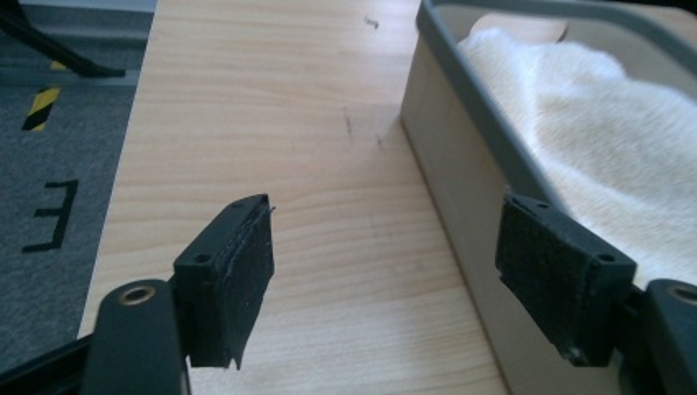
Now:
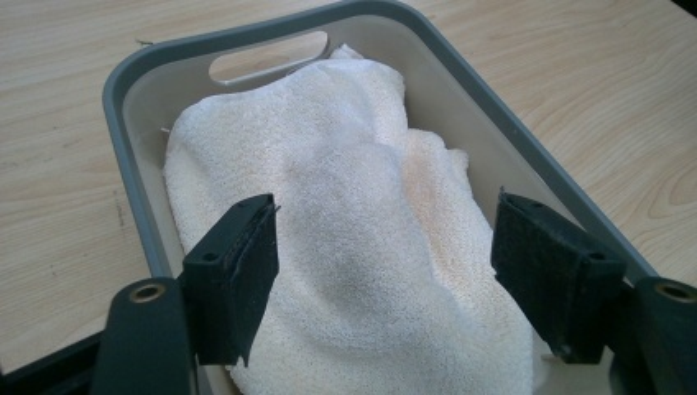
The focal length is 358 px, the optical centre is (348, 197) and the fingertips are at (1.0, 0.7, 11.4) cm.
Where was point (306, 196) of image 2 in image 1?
[586, 115]
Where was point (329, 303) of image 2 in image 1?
[628, 194]
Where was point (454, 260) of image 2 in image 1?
out of view
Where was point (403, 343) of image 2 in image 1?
out of view
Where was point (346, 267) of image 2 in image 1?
[659, 159]
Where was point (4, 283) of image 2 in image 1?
[255, 142]
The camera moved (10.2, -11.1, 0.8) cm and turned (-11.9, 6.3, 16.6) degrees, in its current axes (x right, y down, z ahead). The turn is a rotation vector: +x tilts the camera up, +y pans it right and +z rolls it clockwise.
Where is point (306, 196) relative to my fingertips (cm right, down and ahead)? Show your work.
Match in image 1: (586, 115)
Lens distortion: small
With the camera's turn undone = (586, 115) rotated by (11.9, -6.3, -16.6) degrees = (507, -23)
Shift in y = -23 − 196 = -219 px
Pixels from centre = -23 − 197 = -220 px
Depth = (focal length × move down − pixels from centre × move ahead) / shift = (358 × (-11.1) − (-220) × 0.8) / (-219) = (-3973.8 − (-176)) / (-219) = -3797.8 / (-219) = 17.3 cm
Right of the camera = (x − centre x) × depth / focal length = (306 − 348) × 17.3 / 358 = -2.0 cm
Down from the camera = (y − centre y) × depth / focal length = (196 − 197) × 17.3 / 358 = 0.0 cm
Offset = (right, down, depth) − fingertips = (-2.0, 0.0, 17.3) − (1.0, 0.7, 11.4) = (-3.0, -0.7, 5.9) cm
Between the fingers? no
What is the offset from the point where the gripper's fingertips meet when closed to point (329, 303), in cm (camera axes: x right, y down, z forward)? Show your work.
Match in image 1: (628, 194)
Lens distortion: small
With the camera's turn undone = (628, 194) rotated by (11.9, -6.3, -16.6) degrees = (558, 49)
Shift in y = 49 − 303 = -254 px
Pixels from centre = 49 − 197 = -148 px
Depth = (focal length × move down − pixels from centre × move ahead) / shift = (358 × (-11.1) − (-148) × 0.8) / (-254) = (-3973.8 − (-118.4)) / (-254) = -3855.4 / (-254) = 15.2 cm
Right of the camera = (x − centre x) × depth / focal length = (329 − 348) × 15.2 / 358 = -0.8 cm
Down from the camera = (y − centre y) × depth / focal length = (303 − 197) × 15.2 / 358 = 4.5 cm
Offset = (right, down, depth) − fingertips = (-0.8, 4.5, 15.2) − (1.0, 0.7, 11.4) = (-1.8, 3.8, 3.8) cm
Between the fingers? no
